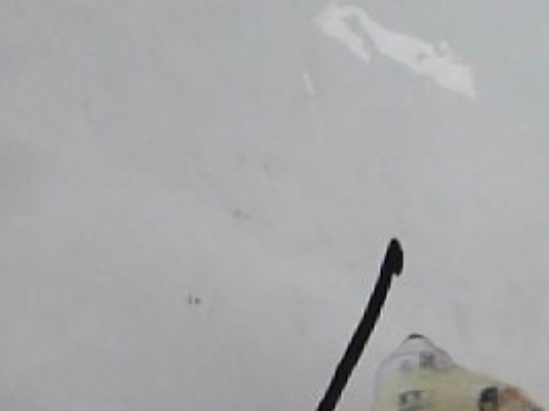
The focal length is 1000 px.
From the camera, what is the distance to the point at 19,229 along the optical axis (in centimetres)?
31.3

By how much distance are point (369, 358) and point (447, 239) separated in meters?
0.036

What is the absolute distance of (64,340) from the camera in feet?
0.986

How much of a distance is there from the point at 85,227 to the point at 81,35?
2.09 inches

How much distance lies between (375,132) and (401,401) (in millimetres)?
119

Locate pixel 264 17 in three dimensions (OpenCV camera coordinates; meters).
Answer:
(-0.002, -0.046, 0.255)

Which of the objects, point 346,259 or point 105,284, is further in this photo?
point 105,284

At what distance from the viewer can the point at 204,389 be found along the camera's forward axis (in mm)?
269

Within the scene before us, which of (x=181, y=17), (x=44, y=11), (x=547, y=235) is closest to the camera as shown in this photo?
(x=547, y=235)

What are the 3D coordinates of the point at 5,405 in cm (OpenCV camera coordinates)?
(-7.9, 6.0, 31.7)

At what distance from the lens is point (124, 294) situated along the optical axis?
0.936ft

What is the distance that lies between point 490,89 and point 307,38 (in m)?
0.051

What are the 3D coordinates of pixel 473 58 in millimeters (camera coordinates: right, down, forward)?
(44, -33, 219)

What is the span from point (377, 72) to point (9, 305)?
143 millimetres

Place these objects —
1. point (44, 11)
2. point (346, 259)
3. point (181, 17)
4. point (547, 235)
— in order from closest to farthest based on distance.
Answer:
point (547, 235) < point (346, 259) < point (181, 17) < point (44, 11)

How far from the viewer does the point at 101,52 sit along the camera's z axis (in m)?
0.290

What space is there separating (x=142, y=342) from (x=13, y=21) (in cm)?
10.3

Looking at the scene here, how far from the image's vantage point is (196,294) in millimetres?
269

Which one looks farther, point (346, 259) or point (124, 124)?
point (124, 124)

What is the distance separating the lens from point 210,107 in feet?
0.872

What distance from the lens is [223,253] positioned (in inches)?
10.39

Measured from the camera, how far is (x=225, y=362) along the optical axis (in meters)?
0.264

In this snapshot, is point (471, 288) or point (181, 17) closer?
point (471, 288)
